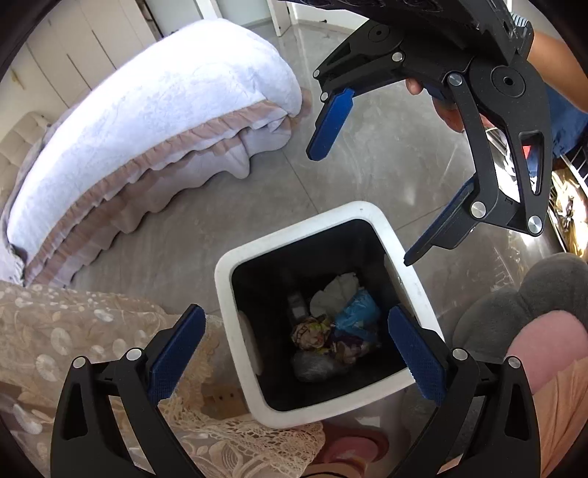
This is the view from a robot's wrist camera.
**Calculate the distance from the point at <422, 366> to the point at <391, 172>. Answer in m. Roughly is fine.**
0.65 metres or so.

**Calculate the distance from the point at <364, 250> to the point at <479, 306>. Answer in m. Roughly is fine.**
0.33 metres or so.

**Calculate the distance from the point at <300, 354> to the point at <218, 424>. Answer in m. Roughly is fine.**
0.21 metres or so.

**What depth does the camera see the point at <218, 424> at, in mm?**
172 millimetres from the camera.

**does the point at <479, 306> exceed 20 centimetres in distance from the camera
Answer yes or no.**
Yes

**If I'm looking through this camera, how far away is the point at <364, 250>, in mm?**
I'd estimate 324 millimetres.

